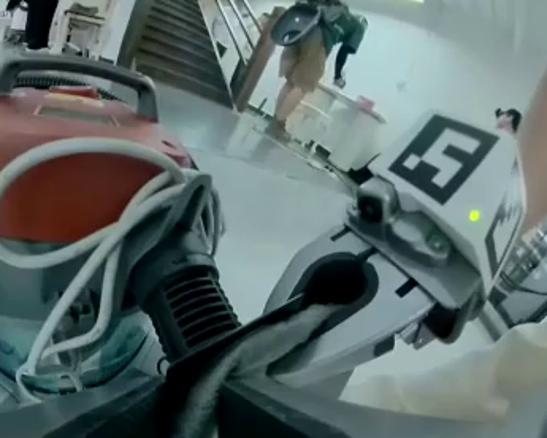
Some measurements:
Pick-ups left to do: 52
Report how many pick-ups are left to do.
There are 52 pick-ups left to do.

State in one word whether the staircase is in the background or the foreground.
Background

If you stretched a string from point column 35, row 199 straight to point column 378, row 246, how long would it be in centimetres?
Roughly 19.9cm.

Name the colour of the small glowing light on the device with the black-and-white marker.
The small glowing light is yellow-green.

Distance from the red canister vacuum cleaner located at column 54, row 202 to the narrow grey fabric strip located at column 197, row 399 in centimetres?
Roughly 11.8cm.

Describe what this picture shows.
A close-up wrist or gripper camera view shows a red machine with a looped pale cable and a black ribbed hose beside a grey device bearing a black-and-white marker, with a staircase and a person in the background.

